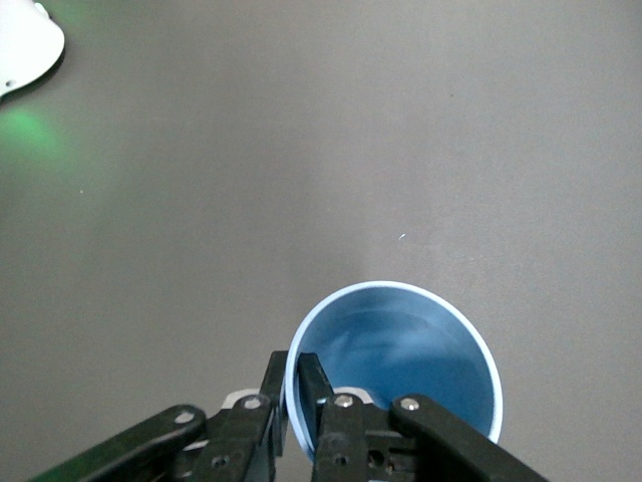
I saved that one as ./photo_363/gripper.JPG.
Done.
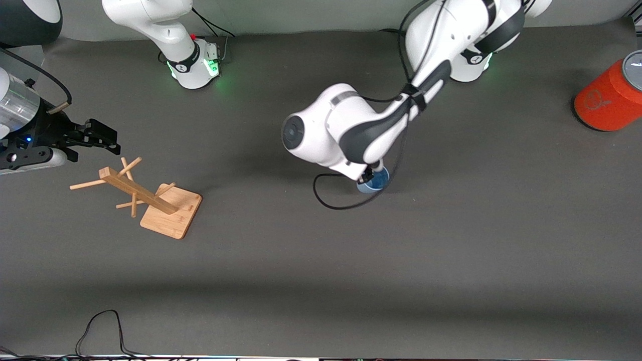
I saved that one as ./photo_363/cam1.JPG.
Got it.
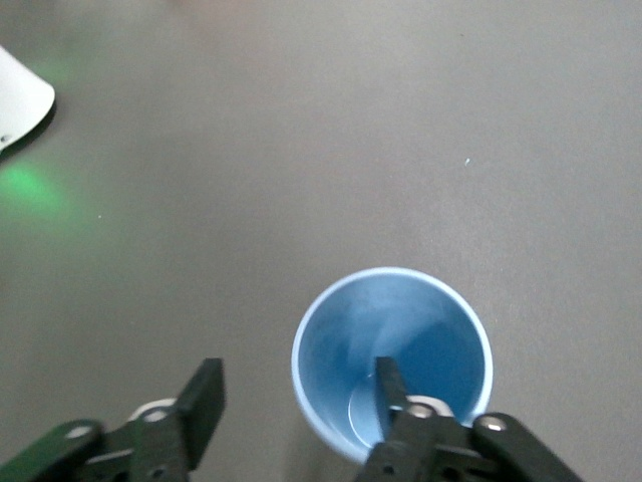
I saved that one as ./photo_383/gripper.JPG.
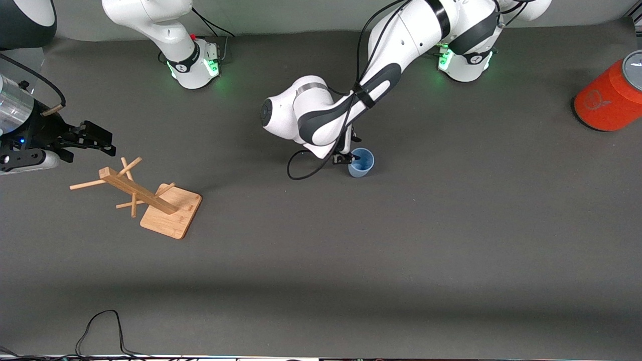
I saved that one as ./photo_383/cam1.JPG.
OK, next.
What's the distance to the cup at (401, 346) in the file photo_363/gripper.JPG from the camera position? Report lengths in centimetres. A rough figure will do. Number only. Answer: 18
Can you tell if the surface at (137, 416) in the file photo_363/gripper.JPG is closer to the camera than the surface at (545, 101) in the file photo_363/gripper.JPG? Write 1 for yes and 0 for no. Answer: 1
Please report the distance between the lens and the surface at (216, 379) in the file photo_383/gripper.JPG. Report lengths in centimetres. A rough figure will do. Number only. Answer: 15
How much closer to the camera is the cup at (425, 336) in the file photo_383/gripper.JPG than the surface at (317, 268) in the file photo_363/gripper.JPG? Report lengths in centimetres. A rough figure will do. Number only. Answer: 19
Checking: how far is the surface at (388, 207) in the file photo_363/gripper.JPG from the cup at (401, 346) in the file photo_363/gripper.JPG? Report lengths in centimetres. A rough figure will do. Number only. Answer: 22
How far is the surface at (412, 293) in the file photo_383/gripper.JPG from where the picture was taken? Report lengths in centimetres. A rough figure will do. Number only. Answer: 18
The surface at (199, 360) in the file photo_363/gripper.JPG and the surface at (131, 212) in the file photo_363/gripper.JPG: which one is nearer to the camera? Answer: surface at (199, 360) in the file photo_363/gripper.JPG
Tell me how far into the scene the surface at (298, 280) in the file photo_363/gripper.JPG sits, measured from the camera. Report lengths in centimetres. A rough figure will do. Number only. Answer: 37
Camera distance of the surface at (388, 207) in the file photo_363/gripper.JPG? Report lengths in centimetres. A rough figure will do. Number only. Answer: 39
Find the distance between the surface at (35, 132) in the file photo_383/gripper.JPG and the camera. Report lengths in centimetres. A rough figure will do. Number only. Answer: 49
